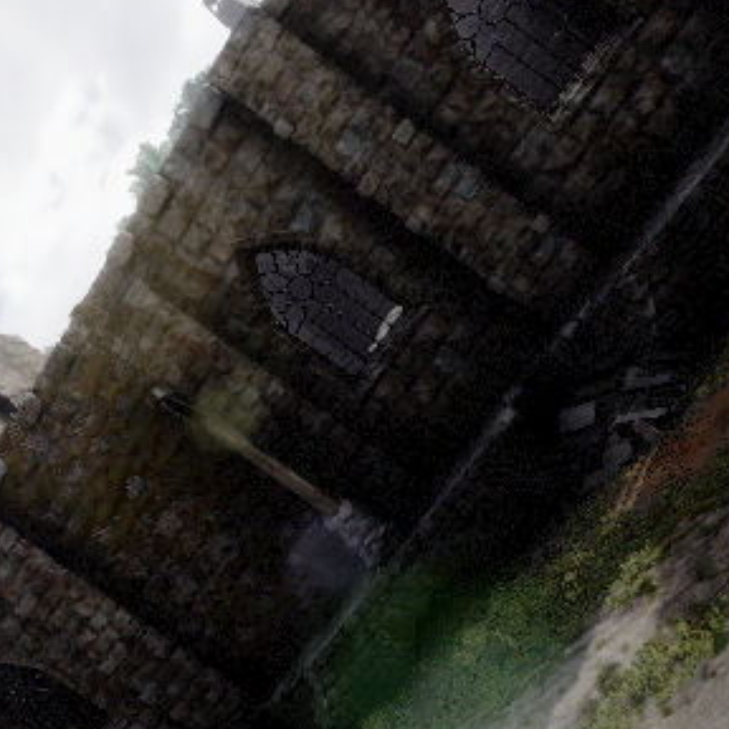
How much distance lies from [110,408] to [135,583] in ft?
11.3

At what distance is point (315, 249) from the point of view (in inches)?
572

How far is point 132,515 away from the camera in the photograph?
14.7m

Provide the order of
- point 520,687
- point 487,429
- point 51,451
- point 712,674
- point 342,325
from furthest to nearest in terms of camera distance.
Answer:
point 342,325
point 51,451
point 487,429
point 520,687
point 712,674

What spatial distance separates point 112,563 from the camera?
14.8m

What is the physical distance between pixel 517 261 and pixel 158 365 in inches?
249

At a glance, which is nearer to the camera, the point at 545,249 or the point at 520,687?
the point at 520,687

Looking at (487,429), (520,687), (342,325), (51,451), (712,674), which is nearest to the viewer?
(712,674)

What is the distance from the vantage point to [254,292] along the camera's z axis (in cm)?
1448

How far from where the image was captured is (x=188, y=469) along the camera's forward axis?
1466 cm

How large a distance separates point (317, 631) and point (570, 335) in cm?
687

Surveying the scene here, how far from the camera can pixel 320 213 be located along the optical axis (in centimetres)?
1424

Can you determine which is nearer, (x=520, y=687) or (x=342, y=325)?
(x=520, y=687)

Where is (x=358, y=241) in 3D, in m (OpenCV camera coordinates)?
(-0.19, -2.01, 14.28)

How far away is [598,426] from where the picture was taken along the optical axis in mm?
12612

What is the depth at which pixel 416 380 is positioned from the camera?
14522 mm

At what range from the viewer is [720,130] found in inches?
536

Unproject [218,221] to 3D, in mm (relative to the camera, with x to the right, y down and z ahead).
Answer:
(-2582, -2404, 14255)

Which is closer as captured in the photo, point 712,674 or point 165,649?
point 712,674

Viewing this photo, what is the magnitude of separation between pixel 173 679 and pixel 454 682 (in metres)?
6.45

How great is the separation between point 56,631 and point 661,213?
41.9ft

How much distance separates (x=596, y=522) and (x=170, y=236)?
333 inches

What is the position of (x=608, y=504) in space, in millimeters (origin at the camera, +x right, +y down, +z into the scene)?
(3236, 1953, 11230)
